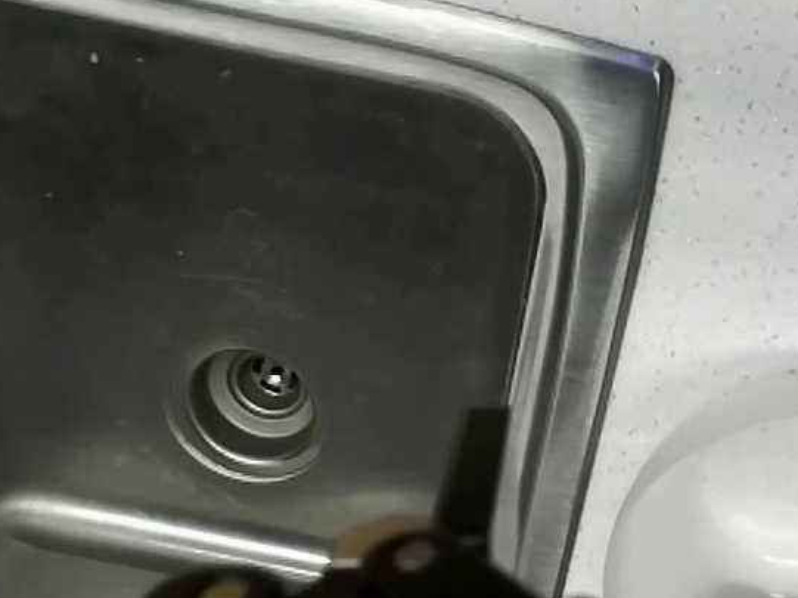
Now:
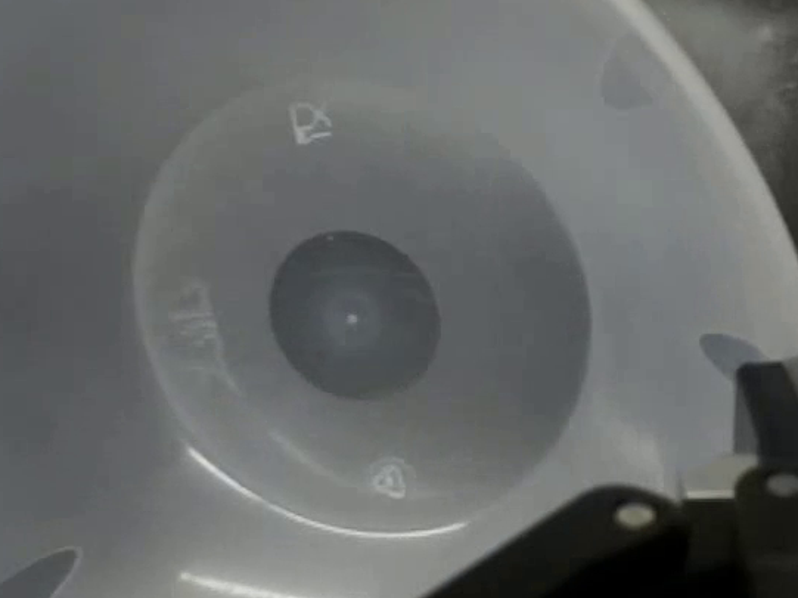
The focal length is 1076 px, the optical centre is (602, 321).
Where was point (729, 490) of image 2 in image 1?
[359, 560]
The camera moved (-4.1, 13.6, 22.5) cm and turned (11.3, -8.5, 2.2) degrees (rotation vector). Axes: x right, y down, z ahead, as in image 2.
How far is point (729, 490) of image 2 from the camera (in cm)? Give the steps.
In image 1: (359, 560)
Lens distortion: small
Corrected for the turn = (359, 560) rotated by (-11.3, 8.5, -2.2) degrees = (526, 795)
Shift in y = 795 − 490 = 305 px
Pixels from centre = 795 − 321 = 474 px
Depth = (focal length × move down − pixels from centre × move ahead) ÷ shift = (1076 × 13.6 − 474 × 22.5) ÷ 305 = (14633.6 − 10665) ÷ 305 = 3968.6 ÷ 305 = 13.0 cm
